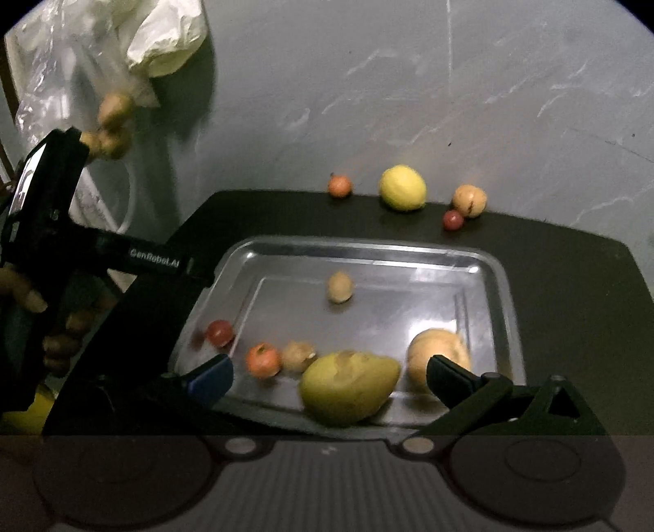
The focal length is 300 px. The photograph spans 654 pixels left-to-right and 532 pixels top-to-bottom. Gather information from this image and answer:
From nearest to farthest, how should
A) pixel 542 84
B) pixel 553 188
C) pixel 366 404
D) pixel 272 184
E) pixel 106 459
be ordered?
pixel 106 459 < pixel 366 404 < pixel 542 84 < pixel 553 188 < pixel 272 184

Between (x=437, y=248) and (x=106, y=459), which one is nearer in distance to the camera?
(x=106, y=459)

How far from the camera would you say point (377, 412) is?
0.198 metres

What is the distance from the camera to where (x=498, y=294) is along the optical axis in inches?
9.79

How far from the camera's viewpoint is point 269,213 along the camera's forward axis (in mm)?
406

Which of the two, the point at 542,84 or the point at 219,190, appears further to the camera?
the point at 219,190

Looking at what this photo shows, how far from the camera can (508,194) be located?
0.343 metres

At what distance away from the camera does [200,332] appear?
0.855 ft

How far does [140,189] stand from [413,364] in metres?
0.653

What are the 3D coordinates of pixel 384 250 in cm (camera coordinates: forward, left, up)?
(30.8, -5.1, 3.6)

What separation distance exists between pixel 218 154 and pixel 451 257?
39.4cm

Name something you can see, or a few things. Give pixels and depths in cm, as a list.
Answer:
- pale round fruit (431, 342): 20.1 cm
- lemon (403, 187): 34.0 cm
- tan fruit (469, 199): 32.9 cm
- dark table (572, 287): 26.0 cm
- metal tray (497, 287): 25.5 cm
- yellow-green pear (348, 389): 18.4 cm

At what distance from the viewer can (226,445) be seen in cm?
5.7

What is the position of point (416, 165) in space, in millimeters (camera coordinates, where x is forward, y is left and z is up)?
(365, -108, 156)

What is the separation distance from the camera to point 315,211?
397 mm

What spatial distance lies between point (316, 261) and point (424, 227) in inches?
5.42

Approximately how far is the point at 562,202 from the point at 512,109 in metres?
0.147

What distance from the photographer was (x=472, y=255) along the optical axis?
0.944 feet
